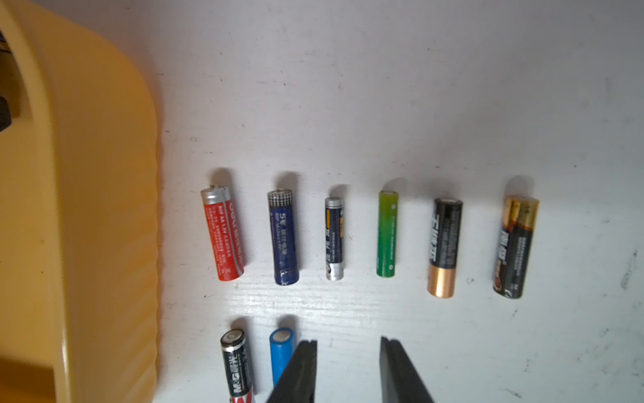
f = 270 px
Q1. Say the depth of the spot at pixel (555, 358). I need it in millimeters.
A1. The distance between the lens and the spot at pixel (555, 358) is 149 mm.

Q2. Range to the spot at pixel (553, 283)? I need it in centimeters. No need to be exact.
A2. The estimated depth of the spot at pixel (553, 283) from the camera is 14 cm.

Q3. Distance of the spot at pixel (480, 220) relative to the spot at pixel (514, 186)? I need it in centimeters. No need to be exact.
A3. Going straight from the spot at pixel (514, 186) to the spot at pixel (480, 220) covers 2 cm.

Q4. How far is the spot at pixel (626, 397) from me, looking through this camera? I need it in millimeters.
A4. The camera is separated from the spot at pixel (626, 397) by 148 mm.

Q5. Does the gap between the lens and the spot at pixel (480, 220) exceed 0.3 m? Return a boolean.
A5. false

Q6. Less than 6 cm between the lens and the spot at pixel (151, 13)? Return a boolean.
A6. false

